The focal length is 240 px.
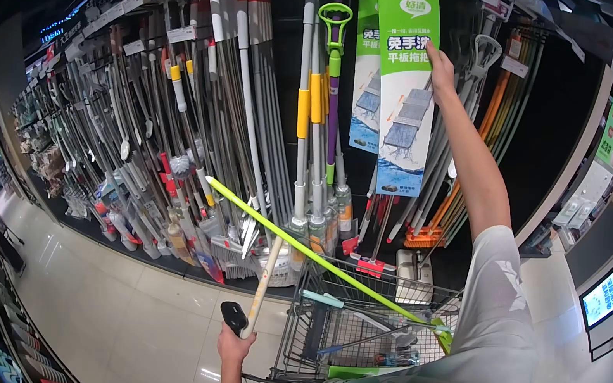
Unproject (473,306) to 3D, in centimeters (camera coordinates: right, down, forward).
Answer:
(23.0, 16.0, 24.2)

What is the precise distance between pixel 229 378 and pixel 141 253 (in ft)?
5.860

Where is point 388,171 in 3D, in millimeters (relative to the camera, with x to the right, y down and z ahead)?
(219, -54, 607)

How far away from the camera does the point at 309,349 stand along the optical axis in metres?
0.726

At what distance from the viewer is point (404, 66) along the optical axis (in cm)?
42.4

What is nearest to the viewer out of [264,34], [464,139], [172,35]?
[464,139]

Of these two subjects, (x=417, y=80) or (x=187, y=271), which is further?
(x=187, y=271)

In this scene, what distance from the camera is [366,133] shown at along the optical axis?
2.595 feet

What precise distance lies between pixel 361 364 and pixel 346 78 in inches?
45.17

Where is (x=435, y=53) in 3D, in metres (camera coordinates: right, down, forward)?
(0.257, -0.283, 0.374)

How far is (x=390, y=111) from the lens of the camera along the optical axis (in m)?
0.503

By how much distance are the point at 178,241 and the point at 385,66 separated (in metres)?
1.360

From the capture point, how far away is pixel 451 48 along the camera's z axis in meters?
0.619

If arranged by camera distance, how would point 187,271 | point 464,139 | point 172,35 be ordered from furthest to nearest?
point 187,271
point 172,35
point 464,139

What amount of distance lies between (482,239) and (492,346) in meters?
0.163

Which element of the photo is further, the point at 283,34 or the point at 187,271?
the point at 187,271

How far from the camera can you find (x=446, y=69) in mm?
389

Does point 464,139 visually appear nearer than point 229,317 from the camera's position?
Yes

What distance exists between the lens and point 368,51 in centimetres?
58.9

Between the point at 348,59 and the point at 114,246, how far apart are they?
245.7 centimetres

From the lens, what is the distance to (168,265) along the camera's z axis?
1595 mm

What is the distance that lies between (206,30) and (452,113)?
0.796m

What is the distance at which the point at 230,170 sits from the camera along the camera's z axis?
1.008 meters
